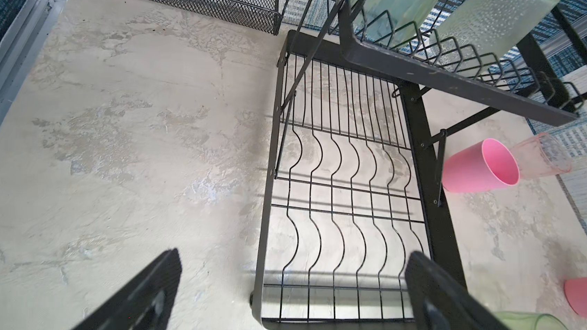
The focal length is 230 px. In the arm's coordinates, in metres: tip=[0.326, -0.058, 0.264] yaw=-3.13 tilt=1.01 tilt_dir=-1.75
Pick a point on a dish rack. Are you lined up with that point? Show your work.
Dish rack: pixel (355, 201)
Where the gripper would land if it went straight down: (231, 271)
Offset right in the image: about 0.182 m
Offset up in the image: about 0.090 m
Image right, in the arm's axes = (cos(yaw), sin(yaw)) = (cos(-3.13), sin(-3.13)) = (-1.000, -0.012)
Image up, in the arm's axes = (-sin(yaw), cos(yaw)) = (0.012, -1.000)
Move = offset right * image right + offset up * image up = 0.182 * (-1.000, -0.012) + 0.090 * (0.012, -1.000) = (-0.181, -0.092) m
Goal = tip + move = (0.326, -0.058) + (-0.181, -0.092) = (0.145, -0.150) m
Length of the move = sqrt((-0.181)^2 + (-0.092)^2) = 0.203 m
Lined up (within 0.02 m)? 0.203 >= 0.02, so no
